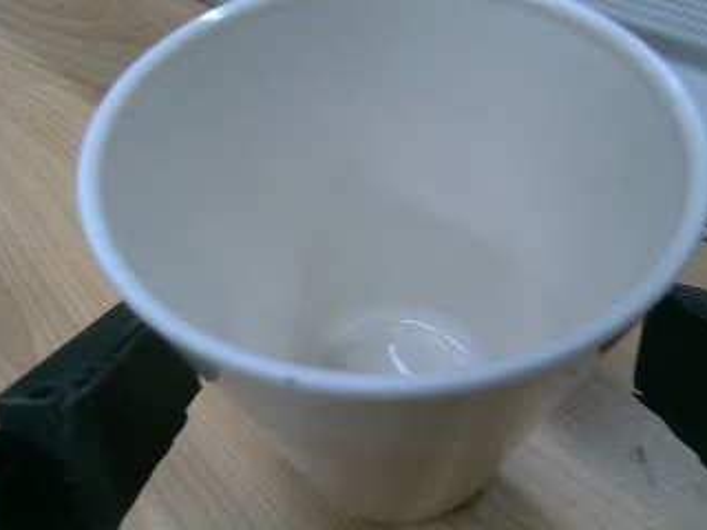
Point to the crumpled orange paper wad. Not in view.
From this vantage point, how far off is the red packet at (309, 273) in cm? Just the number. Not in this picture.
